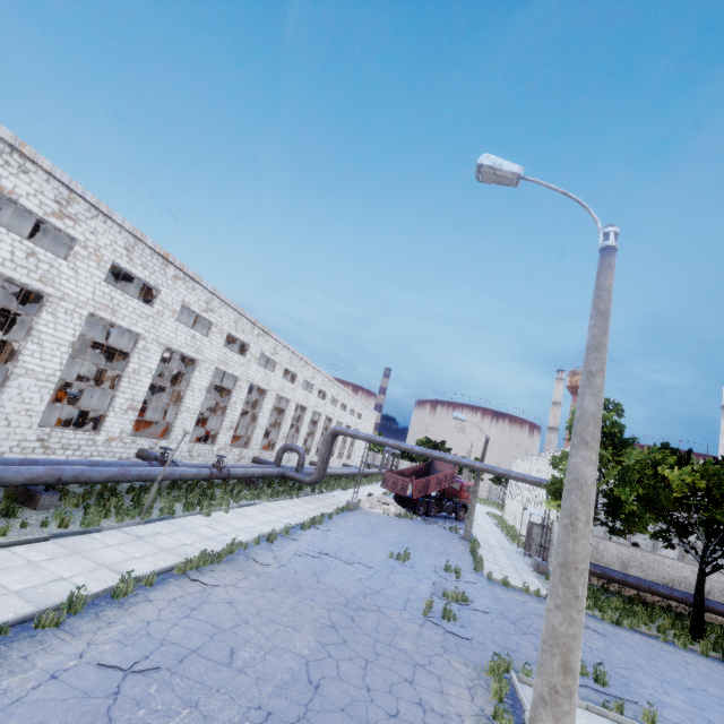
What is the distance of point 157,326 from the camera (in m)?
19.3

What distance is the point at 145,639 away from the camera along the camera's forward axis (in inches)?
266

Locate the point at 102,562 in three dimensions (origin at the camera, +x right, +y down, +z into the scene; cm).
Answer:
(-654, 506, 912)

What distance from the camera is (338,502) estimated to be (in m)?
26.9

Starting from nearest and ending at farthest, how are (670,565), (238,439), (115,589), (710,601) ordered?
(115,589) < (710,601) < (670,565) < (238,439)

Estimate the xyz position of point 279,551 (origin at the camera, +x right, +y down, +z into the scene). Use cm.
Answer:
(-302, 698, 1334)

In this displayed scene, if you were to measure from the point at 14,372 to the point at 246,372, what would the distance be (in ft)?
47.9

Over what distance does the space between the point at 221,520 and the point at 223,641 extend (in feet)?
27.6

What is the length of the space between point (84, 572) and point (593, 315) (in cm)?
1194

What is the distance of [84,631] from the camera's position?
653 centimetres

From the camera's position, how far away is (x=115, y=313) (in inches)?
670

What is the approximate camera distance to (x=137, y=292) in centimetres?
2644

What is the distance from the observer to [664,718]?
29.1 feet

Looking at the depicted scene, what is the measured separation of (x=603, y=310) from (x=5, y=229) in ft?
59.4

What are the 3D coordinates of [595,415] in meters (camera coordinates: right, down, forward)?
(3.42, 0.79, 5.30)

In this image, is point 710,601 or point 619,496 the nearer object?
point 619,496

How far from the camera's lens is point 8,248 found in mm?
12828

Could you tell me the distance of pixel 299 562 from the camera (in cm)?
1272

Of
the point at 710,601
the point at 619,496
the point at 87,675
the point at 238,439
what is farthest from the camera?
the point at 238,439

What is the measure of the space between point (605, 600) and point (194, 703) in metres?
20.1

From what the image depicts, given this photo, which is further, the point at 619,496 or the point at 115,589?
the point at 619,496

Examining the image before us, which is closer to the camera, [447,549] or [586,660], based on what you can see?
[586,660]

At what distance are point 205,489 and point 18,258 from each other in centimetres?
1229
